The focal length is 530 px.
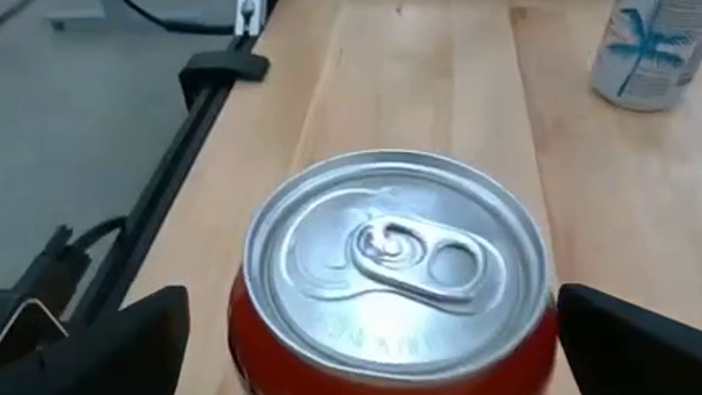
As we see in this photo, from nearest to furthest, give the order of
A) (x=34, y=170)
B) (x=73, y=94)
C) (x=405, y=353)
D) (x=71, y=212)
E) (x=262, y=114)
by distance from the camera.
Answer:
(x=405, y=353) → (x=262, y=114) → (x=71, y=212) → (x=34, y=170) → (x=73, y=94)

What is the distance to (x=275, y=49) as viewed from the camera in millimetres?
403

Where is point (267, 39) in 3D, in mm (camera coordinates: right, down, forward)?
(-66, -123, 415)

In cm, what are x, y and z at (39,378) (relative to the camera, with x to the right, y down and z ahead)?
(-4.0, 2.3, 6.5)

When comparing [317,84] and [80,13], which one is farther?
[80,13]

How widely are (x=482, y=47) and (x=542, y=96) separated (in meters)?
0.072

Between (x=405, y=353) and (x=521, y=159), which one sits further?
(x=521, y=159)

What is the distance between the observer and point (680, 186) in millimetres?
285

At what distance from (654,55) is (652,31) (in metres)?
0.014

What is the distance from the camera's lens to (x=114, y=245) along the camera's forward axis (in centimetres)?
25.6

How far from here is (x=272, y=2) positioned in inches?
18.13

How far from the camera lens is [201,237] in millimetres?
261

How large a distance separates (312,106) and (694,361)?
0.294 m

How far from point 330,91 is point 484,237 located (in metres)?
0.276

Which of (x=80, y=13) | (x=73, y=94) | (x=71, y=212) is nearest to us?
(x=71, y=212)

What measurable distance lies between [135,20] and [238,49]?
2.100m

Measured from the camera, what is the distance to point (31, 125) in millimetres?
1674

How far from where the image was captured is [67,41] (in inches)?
82.89

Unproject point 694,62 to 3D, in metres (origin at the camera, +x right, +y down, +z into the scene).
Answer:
(0.198, -0.078, 0.313)

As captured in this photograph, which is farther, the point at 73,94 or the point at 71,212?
the point at 73,94

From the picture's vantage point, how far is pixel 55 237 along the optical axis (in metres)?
0.212

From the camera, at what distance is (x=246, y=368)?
90 millimetres

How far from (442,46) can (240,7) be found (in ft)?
0.535
